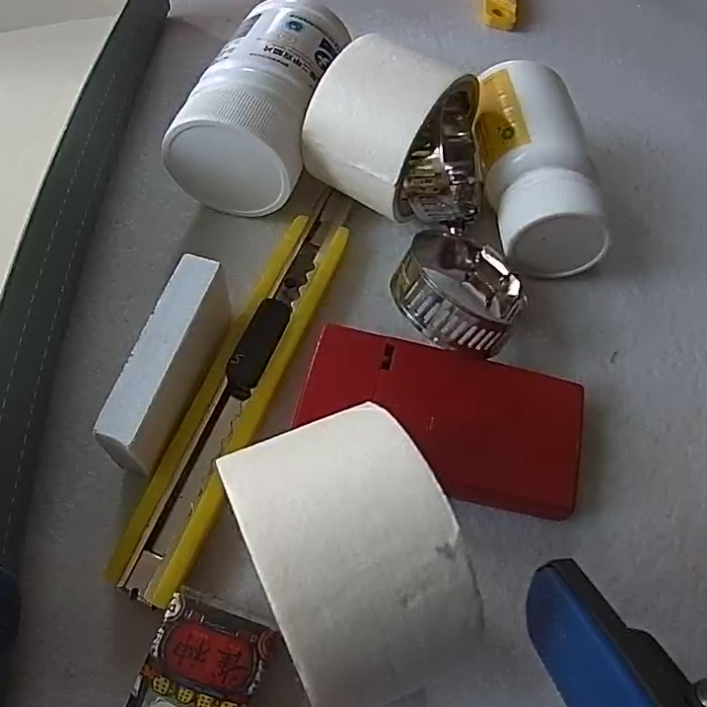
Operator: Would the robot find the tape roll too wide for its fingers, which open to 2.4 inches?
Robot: nope
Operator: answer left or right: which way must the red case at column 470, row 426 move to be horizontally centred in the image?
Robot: left
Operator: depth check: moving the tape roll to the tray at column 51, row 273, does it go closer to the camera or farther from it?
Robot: farther
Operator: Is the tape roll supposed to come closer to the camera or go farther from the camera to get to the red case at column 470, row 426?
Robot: farther
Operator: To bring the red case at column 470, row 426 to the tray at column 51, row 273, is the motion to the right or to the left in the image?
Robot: left
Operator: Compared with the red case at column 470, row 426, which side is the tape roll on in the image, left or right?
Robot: left
